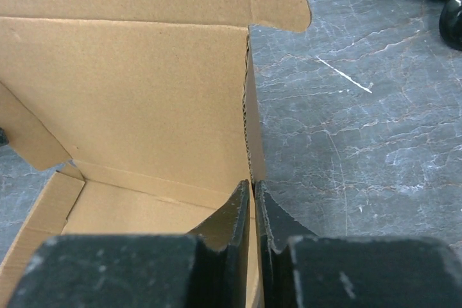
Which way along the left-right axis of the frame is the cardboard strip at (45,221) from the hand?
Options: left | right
left
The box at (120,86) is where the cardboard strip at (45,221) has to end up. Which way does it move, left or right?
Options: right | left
right
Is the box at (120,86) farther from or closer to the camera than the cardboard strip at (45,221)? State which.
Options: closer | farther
closer
